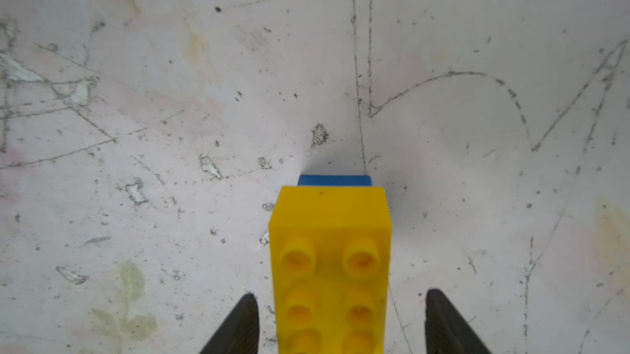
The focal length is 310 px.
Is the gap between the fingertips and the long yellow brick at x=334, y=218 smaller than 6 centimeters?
yes
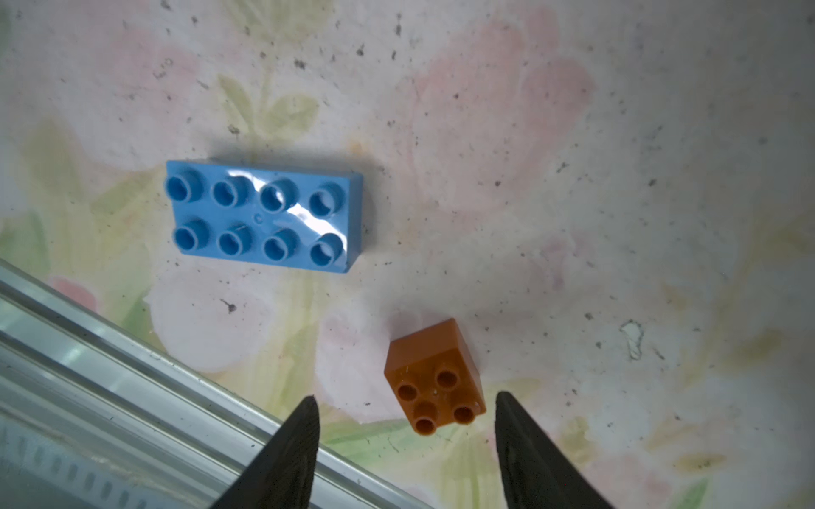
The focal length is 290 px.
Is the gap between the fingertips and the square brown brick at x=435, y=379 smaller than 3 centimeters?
yes
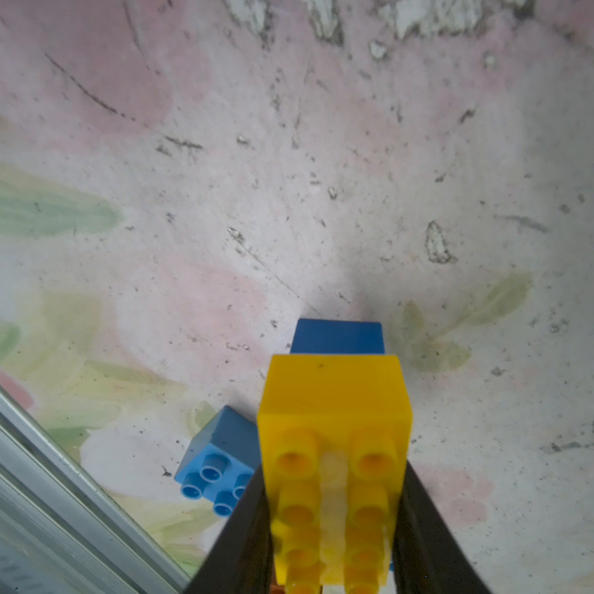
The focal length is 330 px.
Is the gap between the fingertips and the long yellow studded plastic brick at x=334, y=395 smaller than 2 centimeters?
no
